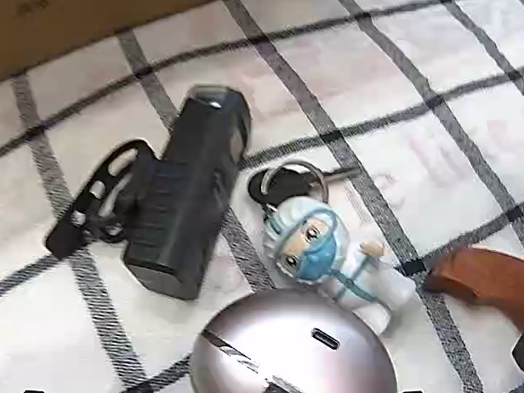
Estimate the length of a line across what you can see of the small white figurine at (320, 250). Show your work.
Physical size ≈ 5.0 cm
Opposite edges: (269, 212), (398, 309)
Size in pixels = sqrt((398 - 269)^2 + (309 - 212)^2) = 161 px
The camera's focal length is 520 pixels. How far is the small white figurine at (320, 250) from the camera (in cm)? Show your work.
Depth = focal length * physical size / size in pixels = 520 * 5.0 / 161 = 16.1 cm
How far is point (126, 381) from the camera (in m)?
0.165
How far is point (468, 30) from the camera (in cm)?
21.8
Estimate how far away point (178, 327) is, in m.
0.171
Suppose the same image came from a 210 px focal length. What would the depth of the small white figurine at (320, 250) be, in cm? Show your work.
Depth = focal length * physical size / size in pixels = 210 * 5.0 / 161 = 6.5 cm
